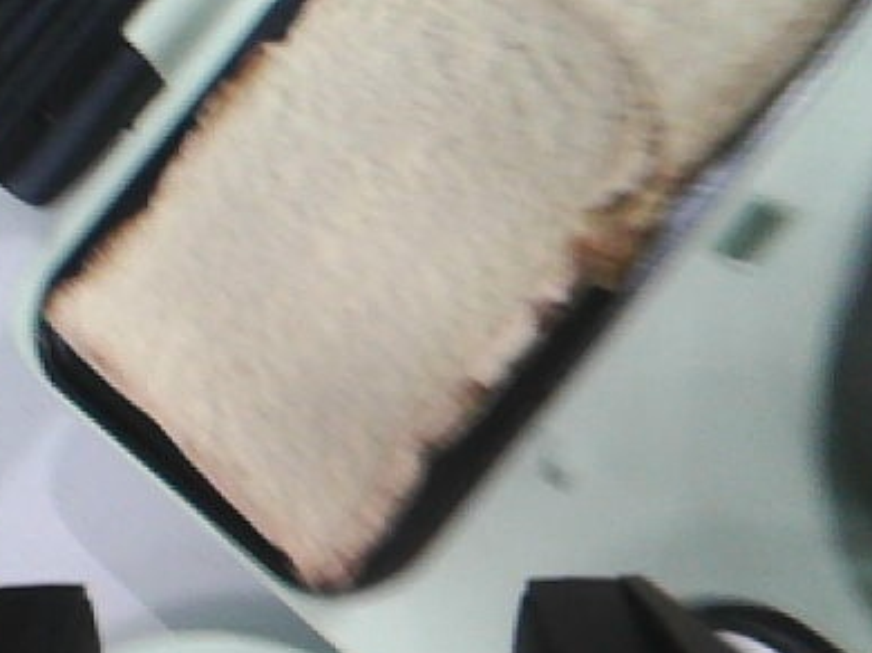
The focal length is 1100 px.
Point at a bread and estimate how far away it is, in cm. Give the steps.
Location: (345, 258)
Edge pixels: (187, 454), (569, 2)
Apparent span = √((569 − 187)² + (454 − 2)²) = 592 px
Real span ≈ 14.0 cm
Distance = focal length × real span ÷ apparent span = 1100 × 14.0 ÷ 592 = 26.0 cm
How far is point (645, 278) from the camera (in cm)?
26.0
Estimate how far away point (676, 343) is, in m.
0.253
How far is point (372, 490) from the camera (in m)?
0.250
